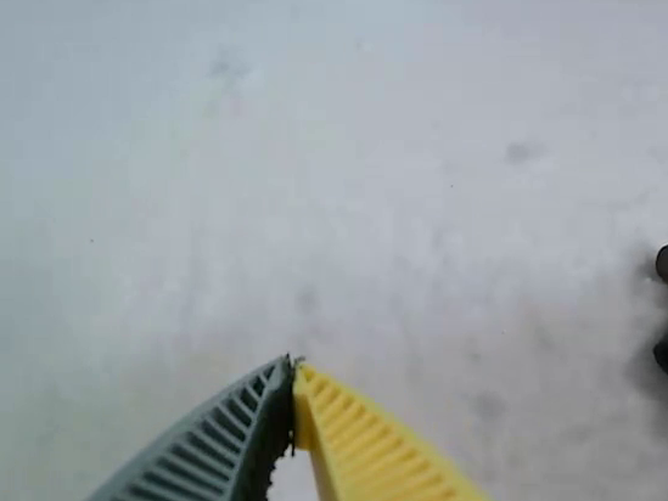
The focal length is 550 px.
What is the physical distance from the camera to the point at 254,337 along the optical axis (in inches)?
7.73

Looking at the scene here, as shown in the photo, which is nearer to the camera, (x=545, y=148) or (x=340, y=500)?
(x=340, y=500)

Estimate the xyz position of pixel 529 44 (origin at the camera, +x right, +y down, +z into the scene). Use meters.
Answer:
(0.096, -0.101, 0.272)

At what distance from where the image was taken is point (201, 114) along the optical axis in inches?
10.13

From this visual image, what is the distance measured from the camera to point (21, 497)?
16.7cm

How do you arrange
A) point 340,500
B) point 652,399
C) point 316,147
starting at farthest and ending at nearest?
1. point 316,147
2. point 652,399
3. point 340,500

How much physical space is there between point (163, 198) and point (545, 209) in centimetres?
15.6

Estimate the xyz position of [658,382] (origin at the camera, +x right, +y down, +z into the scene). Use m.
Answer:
(0.110, 0.045, 0.187)

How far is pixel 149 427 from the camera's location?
17.8cm

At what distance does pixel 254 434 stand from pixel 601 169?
0.192 meters

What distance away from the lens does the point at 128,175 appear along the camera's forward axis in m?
0.239

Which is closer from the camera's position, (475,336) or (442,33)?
(475,336)

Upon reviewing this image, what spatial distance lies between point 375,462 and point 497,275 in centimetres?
12.0

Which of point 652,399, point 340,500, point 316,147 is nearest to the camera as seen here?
point 340,500

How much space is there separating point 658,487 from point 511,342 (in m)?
0.060

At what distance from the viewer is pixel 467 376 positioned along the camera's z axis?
7.41 inches

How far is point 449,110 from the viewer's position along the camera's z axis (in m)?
0.251

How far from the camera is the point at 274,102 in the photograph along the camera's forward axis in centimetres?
25.9

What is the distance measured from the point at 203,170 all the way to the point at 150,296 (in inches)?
2.44

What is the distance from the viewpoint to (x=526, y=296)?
0.200 meters

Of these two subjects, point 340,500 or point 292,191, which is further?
point 292,191

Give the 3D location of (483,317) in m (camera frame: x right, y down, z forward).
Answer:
(0.054, 0.024, 0.197)

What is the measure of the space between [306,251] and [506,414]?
0.301 ft
